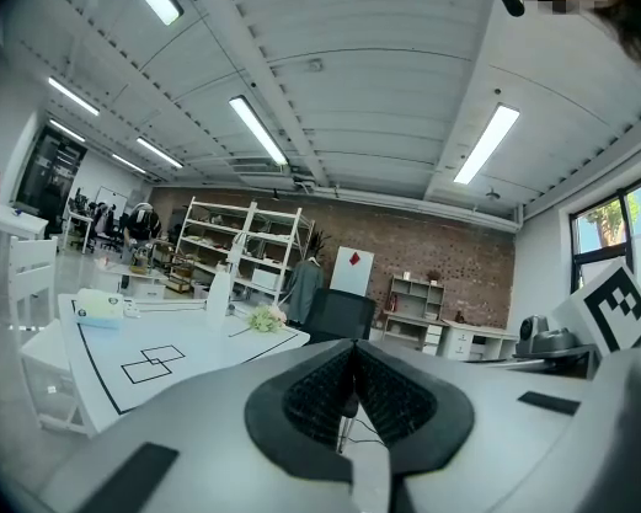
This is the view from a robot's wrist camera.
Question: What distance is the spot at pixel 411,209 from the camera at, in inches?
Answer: 110.3 in

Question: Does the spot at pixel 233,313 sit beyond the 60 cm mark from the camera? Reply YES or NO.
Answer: YES

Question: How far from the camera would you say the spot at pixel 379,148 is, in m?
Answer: 2.173 m

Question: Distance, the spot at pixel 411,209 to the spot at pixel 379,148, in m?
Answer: 1.193 m

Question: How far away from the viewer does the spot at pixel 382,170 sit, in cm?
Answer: 263.7 cm

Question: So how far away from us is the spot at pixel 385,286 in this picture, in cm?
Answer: 292.9 cm

